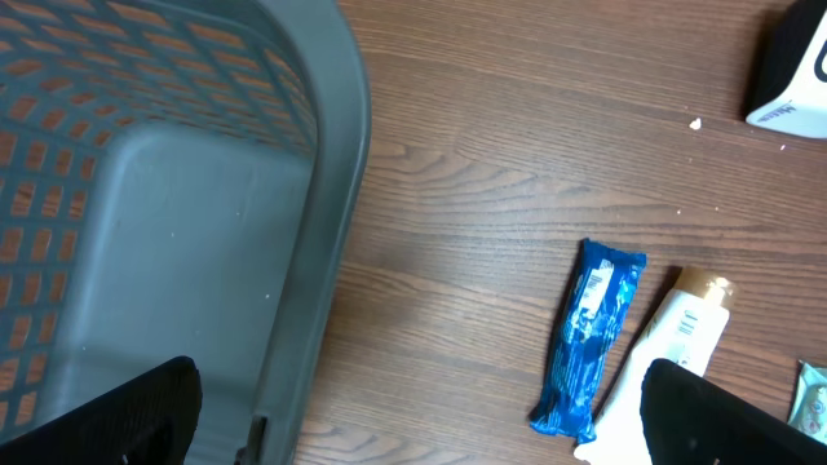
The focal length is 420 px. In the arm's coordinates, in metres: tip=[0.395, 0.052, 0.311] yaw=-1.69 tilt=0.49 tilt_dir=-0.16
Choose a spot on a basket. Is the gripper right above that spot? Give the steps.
Basket: pixel (185, 105)
Spot straight below the gripper: (407, 278)
Error right in the picture ~ -0.180 m
Error up in the picture ~ 0.143 m
Picture right, in the arm's axes = (cos(yaw), sin(yaw)) = (cos(-1.69), sin(-1.69)) = (-0.119, -0.993)
Picture up, in the arm's axes = (-sin(yaw), cos(yaw)) = (0.993, -0.119)
Move = error right * picture right + error up * picture up = -0.180 * (-0.119, -0.993) + 0.143 * (0.993, -0.119) = (0.163, 0.162) m
Target = tip + move = (0.395, 0.052) + (0.163, 0.162) = (0.558, 0.214) m
Length of the move = sqrt(0.163**2 + 0.162**2) = 0.230 m
Lined up (within 0.02 m)? 0.230 >= 0.02, so no
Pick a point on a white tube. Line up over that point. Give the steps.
White tube: pixel (681, 335)
Spot straight below the gripper: (407, 278)
Error right in the picture ~ 0.246 m
Error up in the picture ~ -0.045 m
Picture right, in the arm's axes = (cos(yaw), sin(yaw)) = (cos(-1.69), sin(-1.69)) = (-0.119, -0.993)
Picture up, in the arm's axes = (-sin(yaw), cos(yaw)) = (0.993, -0.119)
Move = error right * picture right + error up * picture up = 0.246 * (-0.119, -0.993) + (-0.045) * (0.993, -0.119) = (-0.074, -0.239) m
Target = tip + move = (0.395, 0.052) + (-0.074, -0.239) = (0.321, -0.187) m
Length of the move = sqrt((-0.074)**2 + (-0.239)**2) = 0.250 m
Lined up to begin with (within 0.02 m)? 0.250 >= 0.02, so no
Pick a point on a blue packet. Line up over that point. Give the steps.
Blue packet: pixel (610, 269)
Spot straight below the gripper: (407, 278)
Error right in the picture ~ 0.187 m
Error up in the picture ~ 0.013 m
Picture right, in the arm's axes = (cos(yaw), sin(yaw)) = (cos(-1.69), sin(-1.69)) = (-0.119, -0.993)
Picture up, in the arm's axes = (-sin(yaw), cos(yaw)) = (0.993, -0.119)
Move = error right * picture right + error up * picture up = 0.187 * (-0.119, -0.993) + 0.013 * (0.993, -0.119) = (-0.009, -0.187) m
Target = tip + move = (0.395, 0.052) + (-0.009, -0.187) = (0.386, -0.135) m
Length of the move = sqrt((-0.009)**2 + (-0.187)**2) = 0.187 m
Lined up to begin with (within 0.02 m)? 0.187 >= 0.02, so no
